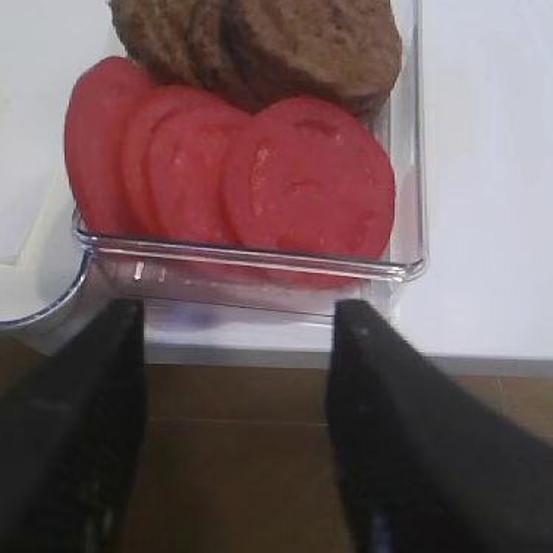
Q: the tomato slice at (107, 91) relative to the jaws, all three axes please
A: 5.2cm left, 0.5cm up, 17.9cm forward
